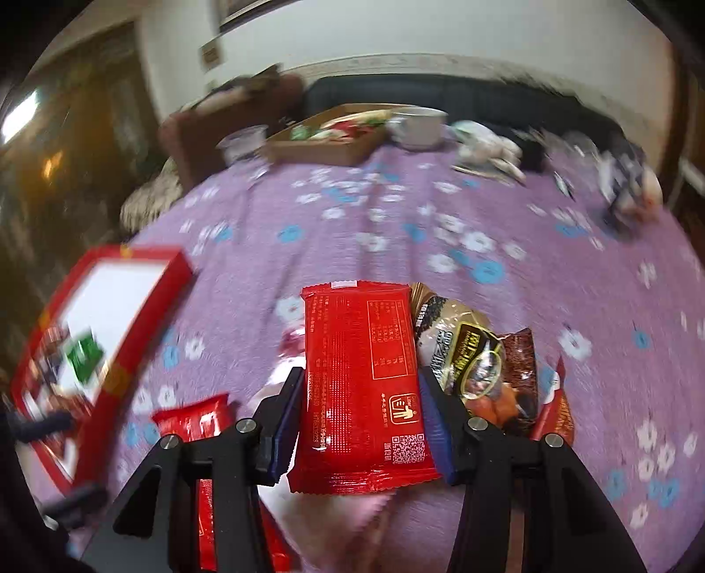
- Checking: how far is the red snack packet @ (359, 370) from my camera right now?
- 4.2 inches
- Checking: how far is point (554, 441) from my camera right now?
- 2.4 inches
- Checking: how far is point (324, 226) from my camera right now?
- 9.7 inches
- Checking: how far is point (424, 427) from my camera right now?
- 3.6 inches
